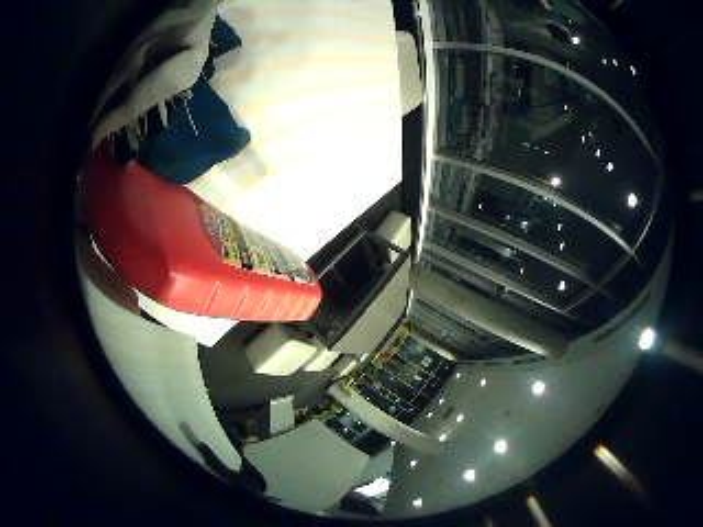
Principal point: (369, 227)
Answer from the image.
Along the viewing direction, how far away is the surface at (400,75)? approximately 0.89 m
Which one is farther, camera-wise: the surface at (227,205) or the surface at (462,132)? the surface at (462,132)
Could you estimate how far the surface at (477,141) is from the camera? approximately 2.54 m
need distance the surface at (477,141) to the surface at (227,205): approximately 3.42 m
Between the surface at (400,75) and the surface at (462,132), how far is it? approximately 2.38 m
